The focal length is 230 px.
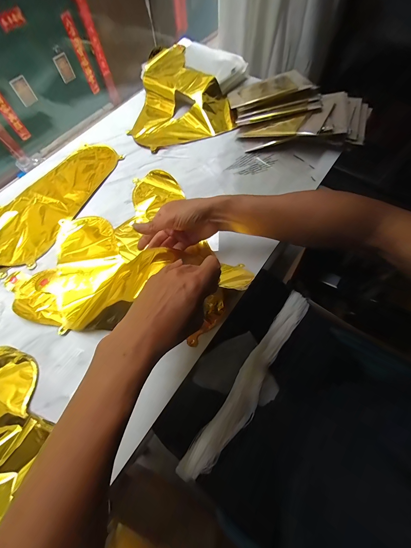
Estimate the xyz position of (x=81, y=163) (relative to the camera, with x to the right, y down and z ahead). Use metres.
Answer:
(-0.306, -0.272, 0.579)

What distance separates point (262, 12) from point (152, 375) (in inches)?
41.81

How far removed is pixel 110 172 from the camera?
565 mm

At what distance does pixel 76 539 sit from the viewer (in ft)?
0.557

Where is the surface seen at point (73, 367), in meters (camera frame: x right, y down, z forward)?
(-0.209, 0.147, 0.370)

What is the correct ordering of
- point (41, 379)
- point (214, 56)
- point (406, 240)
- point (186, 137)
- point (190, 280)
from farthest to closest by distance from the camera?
point (214, 56), point (186, 137), point (41, 379), point (406, 240), point (190, 280)

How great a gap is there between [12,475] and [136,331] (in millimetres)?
290

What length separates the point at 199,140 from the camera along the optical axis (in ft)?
1.967

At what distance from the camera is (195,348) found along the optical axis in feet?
1.231

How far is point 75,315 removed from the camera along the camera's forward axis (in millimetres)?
405

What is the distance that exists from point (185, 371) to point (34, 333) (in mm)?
266

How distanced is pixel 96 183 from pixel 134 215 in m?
0.140

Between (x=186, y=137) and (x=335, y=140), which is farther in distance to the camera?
(x=186, y=137)

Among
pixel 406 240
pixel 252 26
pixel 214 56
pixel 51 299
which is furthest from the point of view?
pixel 252 26

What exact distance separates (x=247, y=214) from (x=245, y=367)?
1.194ft

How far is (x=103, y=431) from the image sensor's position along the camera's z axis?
0.182 metres

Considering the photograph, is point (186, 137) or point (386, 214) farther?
point (186, 137)

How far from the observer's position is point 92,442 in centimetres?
17.6

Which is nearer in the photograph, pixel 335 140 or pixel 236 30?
pixel 335 140

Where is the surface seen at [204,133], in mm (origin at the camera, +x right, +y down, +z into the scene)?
(-3, -364, 607)

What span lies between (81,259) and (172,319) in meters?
0.310

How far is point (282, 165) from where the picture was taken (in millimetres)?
541

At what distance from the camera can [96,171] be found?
1.856ft
